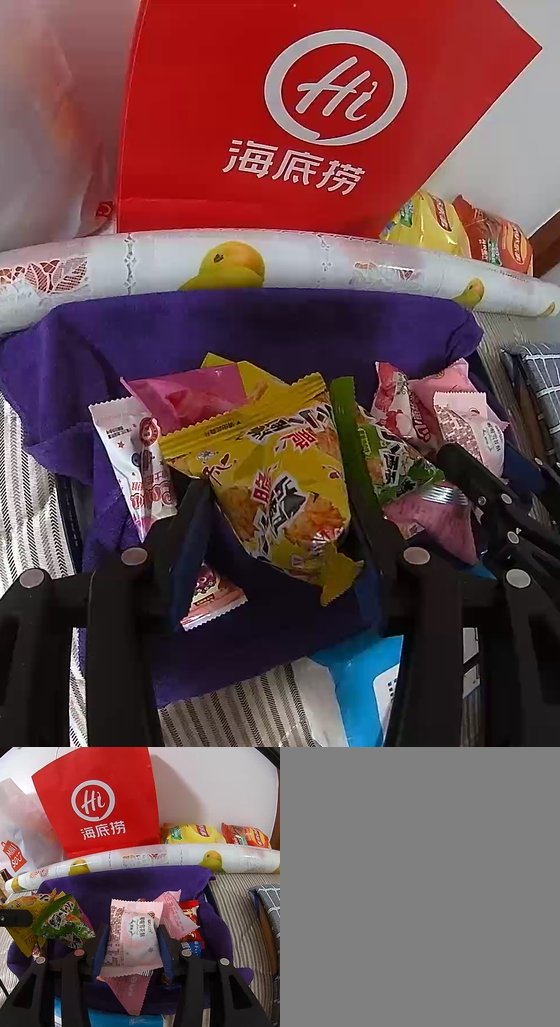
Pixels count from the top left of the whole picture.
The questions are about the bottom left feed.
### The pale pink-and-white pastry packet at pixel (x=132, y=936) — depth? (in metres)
0.10 metres

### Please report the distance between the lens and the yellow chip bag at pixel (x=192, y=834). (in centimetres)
27 centimetres

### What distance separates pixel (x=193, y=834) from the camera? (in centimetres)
27 centimetres

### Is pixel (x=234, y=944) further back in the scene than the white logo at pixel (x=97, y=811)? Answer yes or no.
no

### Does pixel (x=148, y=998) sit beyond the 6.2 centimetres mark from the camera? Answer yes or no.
yes

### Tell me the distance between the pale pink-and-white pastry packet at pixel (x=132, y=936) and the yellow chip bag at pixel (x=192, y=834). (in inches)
10 inches

